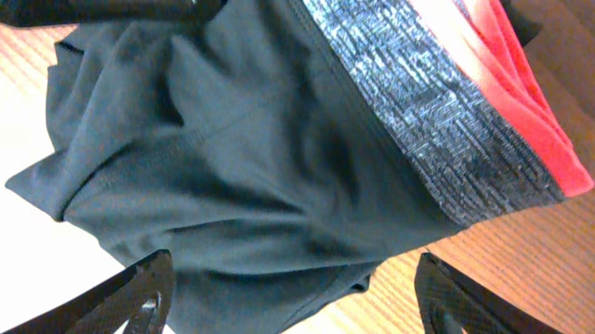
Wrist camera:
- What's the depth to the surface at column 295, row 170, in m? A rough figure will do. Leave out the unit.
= 0.16
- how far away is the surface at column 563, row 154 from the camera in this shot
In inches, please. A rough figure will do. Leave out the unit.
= 5
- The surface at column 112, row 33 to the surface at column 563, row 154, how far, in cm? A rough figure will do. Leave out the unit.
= 23
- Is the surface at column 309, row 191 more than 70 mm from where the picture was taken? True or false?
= True.
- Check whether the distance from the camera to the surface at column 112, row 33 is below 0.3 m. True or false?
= True.
